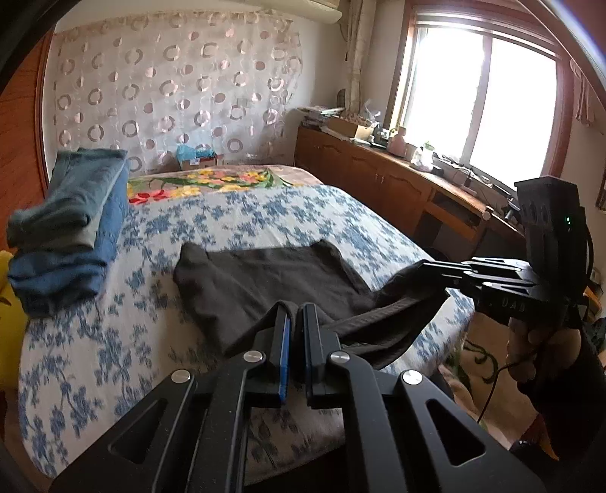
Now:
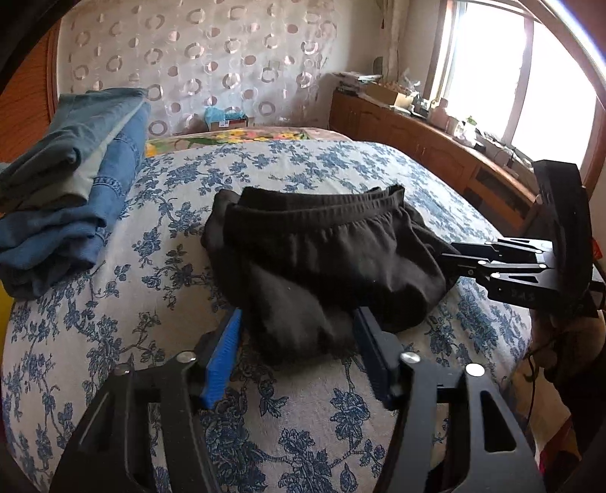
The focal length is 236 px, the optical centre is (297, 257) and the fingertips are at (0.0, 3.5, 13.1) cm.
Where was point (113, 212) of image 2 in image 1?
[110, 256]
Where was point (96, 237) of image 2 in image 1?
[99, 274]
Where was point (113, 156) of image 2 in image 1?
[107, 214]
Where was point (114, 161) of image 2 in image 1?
[109, 218]
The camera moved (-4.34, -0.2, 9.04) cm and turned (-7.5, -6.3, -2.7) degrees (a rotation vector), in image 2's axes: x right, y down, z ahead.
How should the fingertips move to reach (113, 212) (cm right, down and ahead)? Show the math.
Match in image 1: (110, 256)
Lens distortion: too large to triangulate
Estimated depth ≈ 16.8 cm
Right of the camera ≈ -17.2 cm
Down from the camera ≈ -4.2 cm
Offset = (right, down, depth) - fingertips = (-17.2, -4.2, 16.8) - (0.0, 3.5, 13.1) = (-17.2, -7.7, 3.7) cm
If I closed now, would that point be between the fingertips? no
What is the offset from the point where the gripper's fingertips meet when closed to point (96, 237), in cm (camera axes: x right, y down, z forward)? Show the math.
Match in image 1: (99, 274)
Lens distortion: too large to triangulate
Estimated depth ≈ 15.4 cm
Right of the camera ≈ -18.1 cm
Down from the camera ≈ -1.8 cm
Offset = (right, down, depth) - fingertips = (-18.1, -1.8, 15.4) - (0.0, 3.5, 13.1) = (-18.1, -5.3, 2.3) cm
If I closed now, would that point be between the fingertips? no
